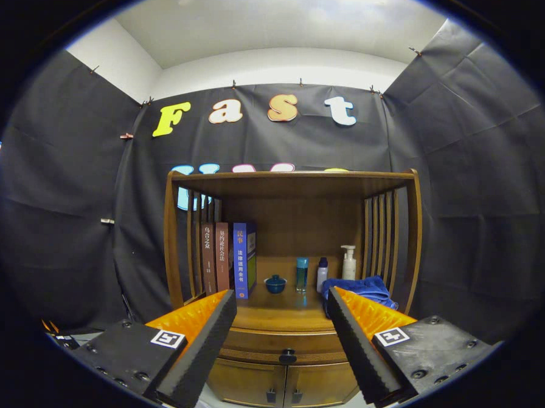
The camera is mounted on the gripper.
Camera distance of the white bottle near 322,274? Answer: The depth is 0.637 m.
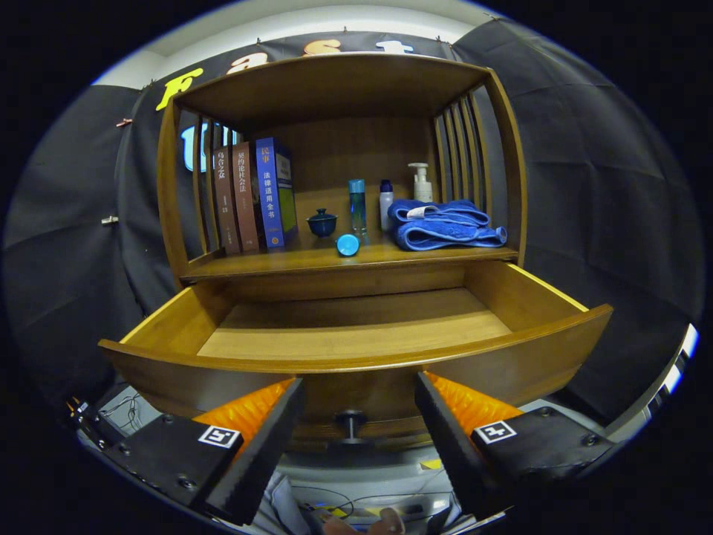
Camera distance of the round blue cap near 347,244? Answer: The depth is 0.374 m.
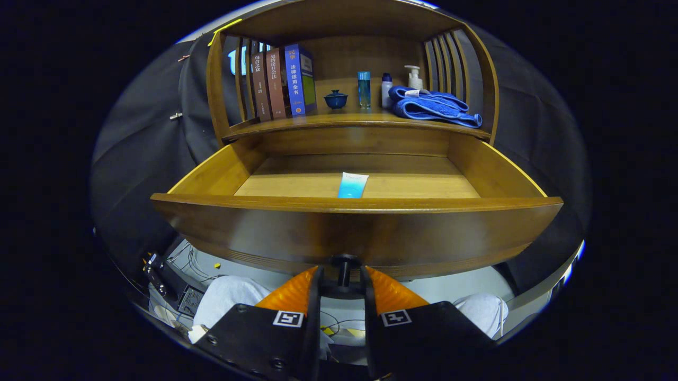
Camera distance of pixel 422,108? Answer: The depth is 0.251 m.
